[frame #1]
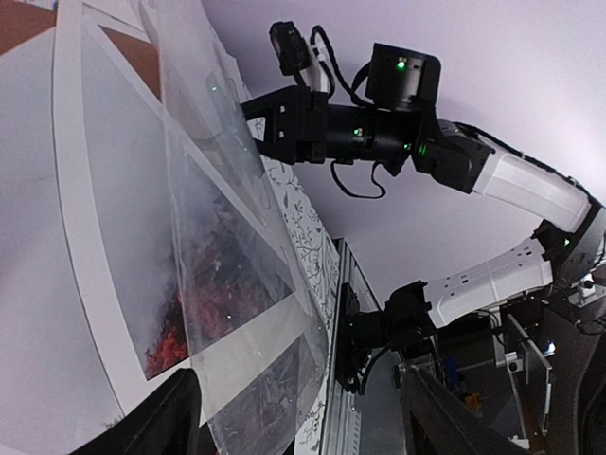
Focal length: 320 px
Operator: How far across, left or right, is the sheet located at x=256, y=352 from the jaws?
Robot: left by 4.2 cm
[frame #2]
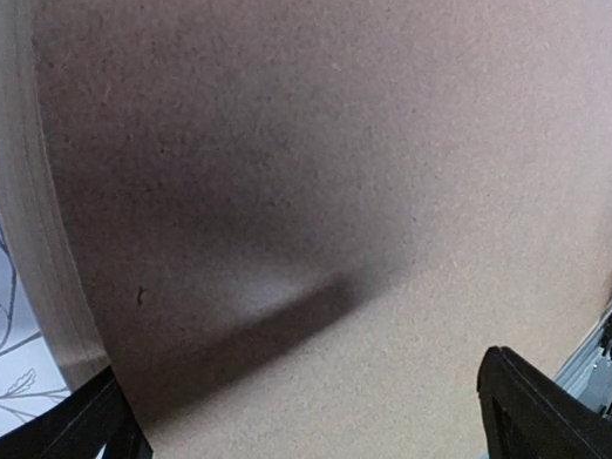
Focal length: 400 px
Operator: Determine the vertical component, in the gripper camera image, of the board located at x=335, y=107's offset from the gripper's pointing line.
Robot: up by 5.2 cm
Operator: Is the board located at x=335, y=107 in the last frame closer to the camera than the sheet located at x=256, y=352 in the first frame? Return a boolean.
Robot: true
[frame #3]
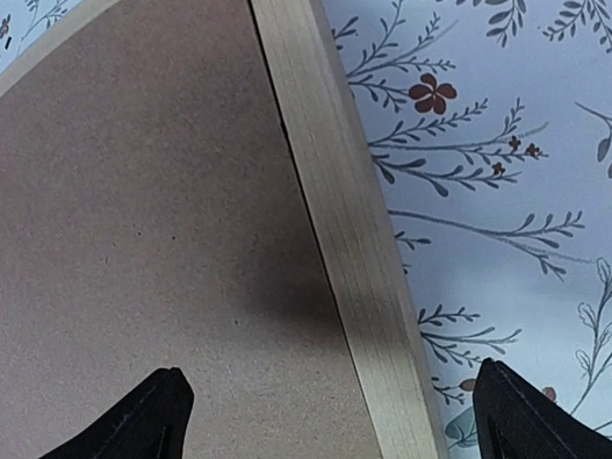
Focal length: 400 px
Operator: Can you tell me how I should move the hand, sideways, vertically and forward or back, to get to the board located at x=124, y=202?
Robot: left by 8.0 cm, then up by 2.1 cm, then forward by 6.5 cm
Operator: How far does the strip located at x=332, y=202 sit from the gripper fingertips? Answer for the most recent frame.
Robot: 5.4 cm
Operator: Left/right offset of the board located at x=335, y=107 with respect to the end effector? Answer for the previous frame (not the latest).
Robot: right by 0.4 cm
